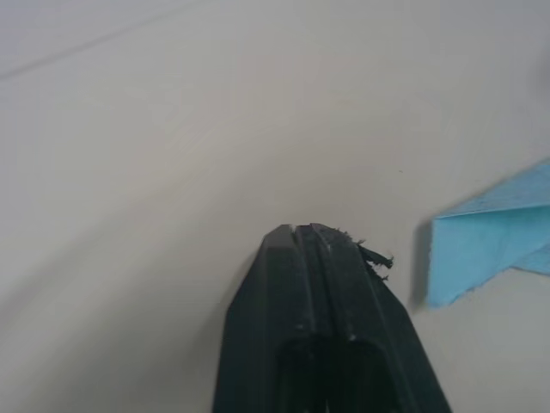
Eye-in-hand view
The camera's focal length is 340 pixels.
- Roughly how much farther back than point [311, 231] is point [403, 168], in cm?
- That's about 4 cm.
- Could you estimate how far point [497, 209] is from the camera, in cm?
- Its depth is about 10 cm.
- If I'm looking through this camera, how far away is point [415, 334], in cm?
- Around 6 cm.
